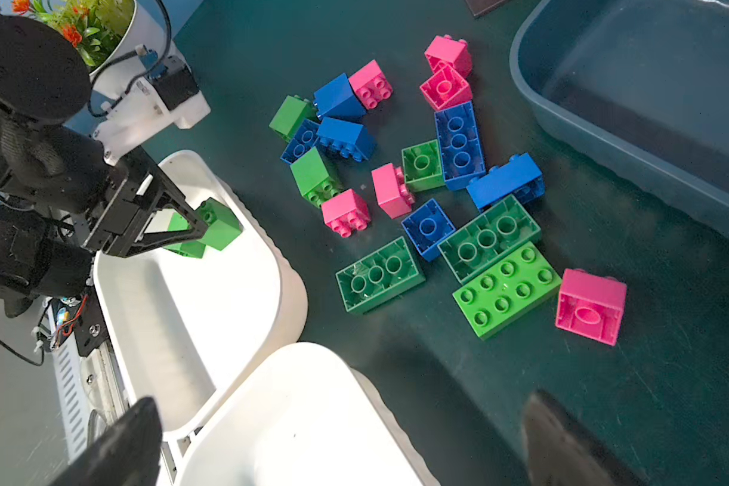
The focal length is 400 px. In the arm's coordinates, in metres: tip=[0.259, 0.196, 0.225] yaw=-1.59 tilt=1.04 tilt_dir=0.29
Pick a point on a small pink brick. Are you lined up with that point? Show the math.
Small pink brick: at (343, 211)
Spot straight below the gripper: (480, 417)
Offset right in the image ≈ -0.082 m
Offset up in the image ≈ 0.145 m
Image right, in the arm's axes = (cos(yaw), sin(yaw)) = (cos(-1.59), sin(-1.59)) = (-0.019, -1.000)
Image up, in the arm's axes = (-sin(yaw), cos(yaw)) = (1.000, -0.019)
Move = offset right * image right + offset up * image up = -0.082 * (-0.019, -1.000) + 0.145 * (1.000, -0.019) = (0.147, 0.079) m
New position = tip + move = (0.259, 0.196) + (0.147, 0.079) = (0.406, 0.275) m
Length of the move = sqrt(0.147^2 + 0.079^2) = 0.167 m
Lined up (within 0.02 m)? 0.167 >= 0.02, so no
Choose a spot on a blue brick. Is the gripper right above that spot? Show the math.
Blue brick: at (427, 223)
Spot straight below the gripper: (480, 417)
Offset right in the image ≈ -0.015 m
Offset up in the image ≈ 0.124 m
Image right, in the arm's axes = (cos(yaw), sin(yaw)) = (cos(-1.59), sin(-1.59)) = (-0.019, -1.000)
Image up, in the arm's axes = (-sin(yaw), cos(yaw)) = (1.000, -0.019)
Move = offset right * image right + offset up * image up = -0.015 * (-0.019, -1.000) + 0.124 * (1.000, -0.019) = (0.124, 0.013) m
New position = tip + move = (0.259, 0.196) + (0.124, 0.013) = (0.383, 0.209) m
Length of the move = sqrt(0.124^2 + 0.013^2) = 0.125 m
Lined up (within 0.02 m)? 0.125 >= 0.02, so no
